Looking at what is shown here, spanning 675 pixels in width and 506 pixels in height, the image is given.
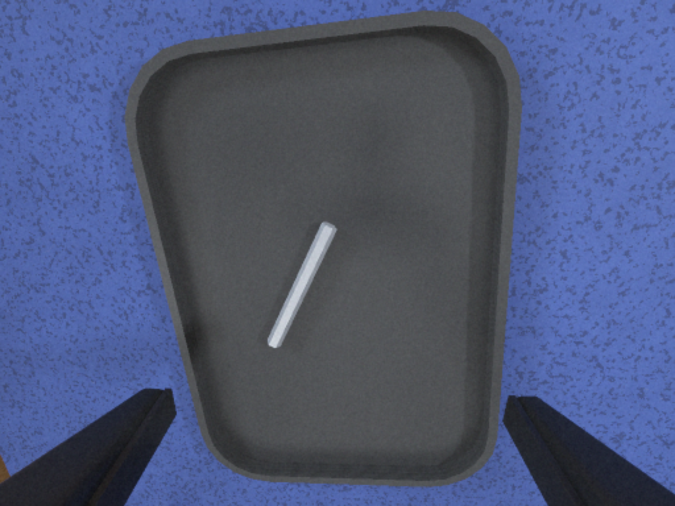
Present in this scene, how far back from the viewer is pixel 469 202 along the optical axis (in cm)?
16.1

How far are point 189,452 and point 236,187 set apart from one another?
0.606 ft

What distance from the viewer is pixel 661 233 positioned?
0.523 ft

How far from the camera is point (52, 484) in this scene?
0.198 ft

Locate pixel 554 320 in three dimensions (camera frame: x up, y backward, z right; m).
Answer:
(-0.035, -0.178, 0.111)

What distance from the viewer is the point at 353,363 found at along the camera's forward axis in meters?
0.194

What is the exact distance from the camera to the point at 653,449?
0.196m

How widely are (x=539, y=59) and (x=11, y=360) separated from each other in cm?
33.9

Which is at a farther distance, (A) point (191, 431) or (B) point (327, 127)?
(A) point (191, 431)

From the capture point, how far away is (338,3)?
0.144 metres

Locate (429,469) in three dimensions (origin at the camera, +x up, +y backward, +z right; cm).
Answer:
(-13.1, -20.9, 5.5)

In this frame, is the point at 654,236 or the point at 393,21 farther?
the point at 654,236

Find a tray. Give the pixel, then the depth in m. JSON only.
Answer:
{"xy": [393, 264], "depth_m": 0.174}

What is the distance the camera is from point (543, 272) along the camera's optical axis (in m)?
0.170

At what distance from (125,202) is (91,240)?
3.3cm

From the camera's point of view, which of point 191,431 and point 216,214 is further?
point 191,431

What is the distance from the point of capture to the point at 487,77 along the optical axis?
0.144 m

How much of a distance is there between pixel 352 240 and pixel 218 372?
4.52 inches
